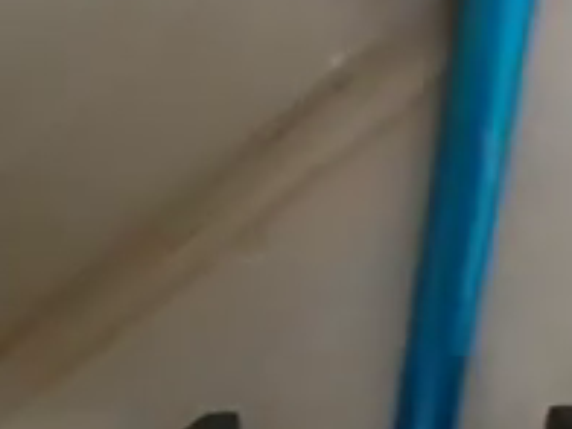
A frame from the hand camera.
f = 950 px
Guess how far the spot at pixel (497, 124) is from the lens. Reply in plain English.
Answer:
Roughly 10.0 centimetres.
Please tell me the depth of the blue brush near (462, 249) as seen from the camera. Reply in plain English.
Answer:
Somewhere near 10.3 centimetres.
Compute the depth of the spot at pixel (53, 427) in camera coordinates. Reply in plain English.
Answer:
Around 11.0 centimetres.
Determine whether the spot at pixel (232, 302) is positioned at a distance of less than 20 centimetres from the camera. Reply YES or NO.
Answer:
YES
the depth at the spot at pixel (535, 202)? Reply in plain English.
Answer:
I'd say 10.9 centimetres.
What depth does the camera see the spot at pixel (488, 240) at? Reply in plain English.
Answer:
Looks like 10.4 centimetres.
